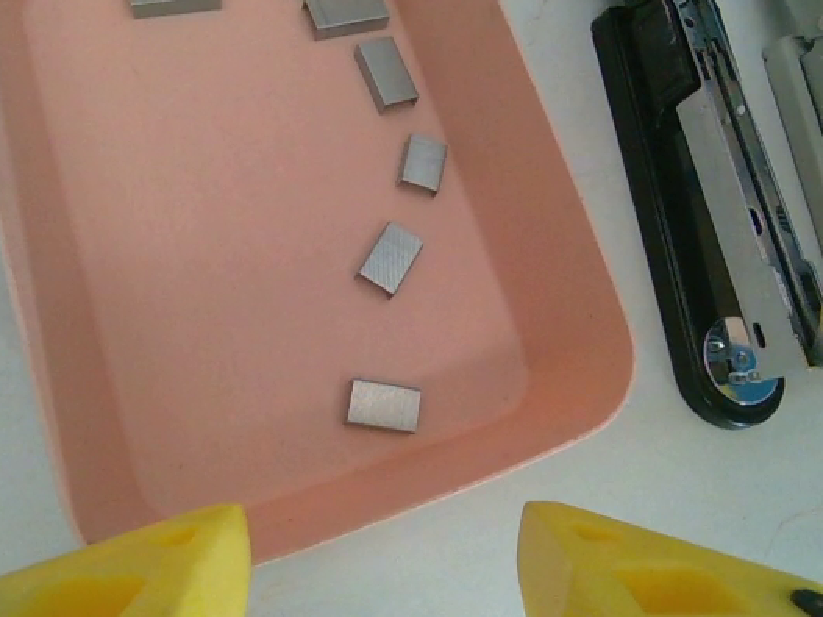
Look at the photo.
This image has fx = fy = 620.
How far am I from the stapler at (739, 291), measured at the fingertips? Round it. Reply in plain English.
Measured at the fingertips, my distance to the stapler at (739, 291) is 15 centimetres.
